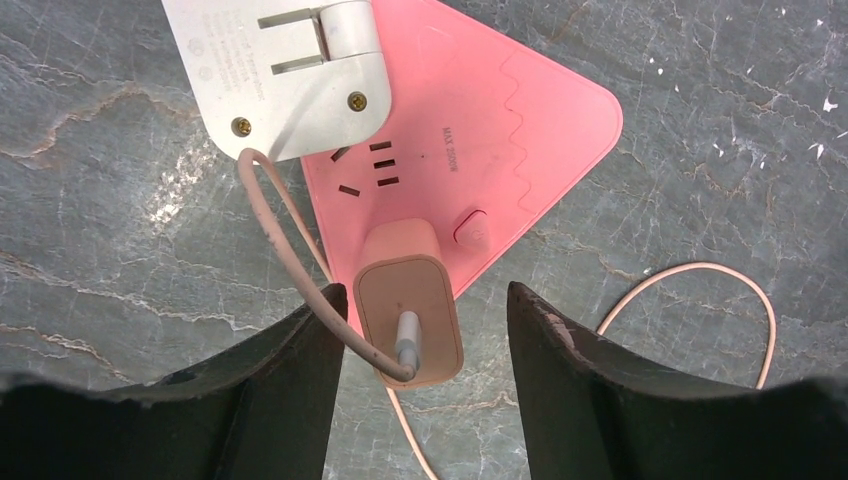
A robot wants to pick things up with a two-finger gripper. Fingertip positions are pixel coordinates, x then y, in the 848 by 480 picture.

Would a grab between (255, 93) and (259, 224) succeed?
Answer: No

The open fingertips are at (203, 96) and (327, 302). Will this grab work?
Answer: Yes

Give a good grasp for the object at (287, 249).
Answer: [[227, 225], [316, 188]]

